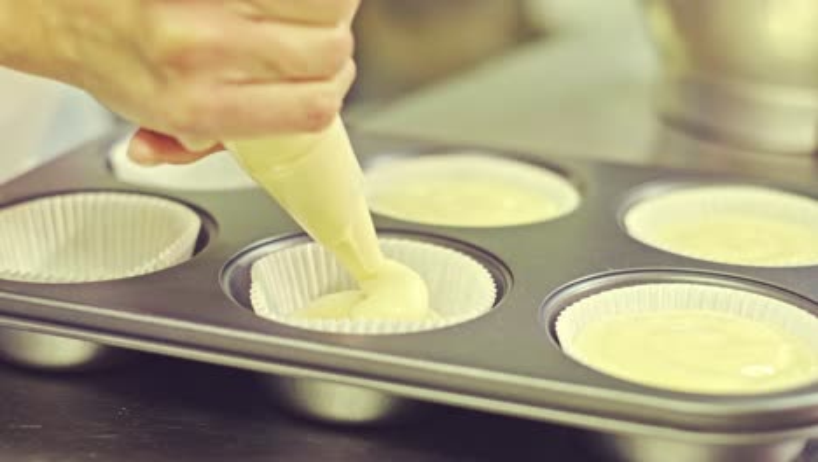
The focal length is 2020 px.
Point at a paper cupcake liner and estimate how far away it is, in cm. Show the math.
Position in the image: (329, 277)
Opposite edges: (252, 286), (495, 287)
Apparent span = √((495 − 252)² + (287 − 286)²) = 243 px
True span ≈ 6.6 cm
Depth = focal length × true span / apparent span = 2020 × 6.6 / 243 = 54.9 cm
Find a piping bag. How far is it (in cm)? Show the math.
Position in the image: (334, 214)
Opposite edges: (275, 137), (413, 317)
Apparent span = √((413 − 275)² + (317 − 137)²) = 227 px
True span ≈ 5.7 cm
Depth = focal length × true span / apparent span = 2020 × 5.7 / 227 = 50.7 cm
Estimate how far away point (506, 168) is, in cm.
64.3
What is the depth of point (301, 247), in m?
0.556
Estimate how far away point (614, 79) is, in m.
0.810
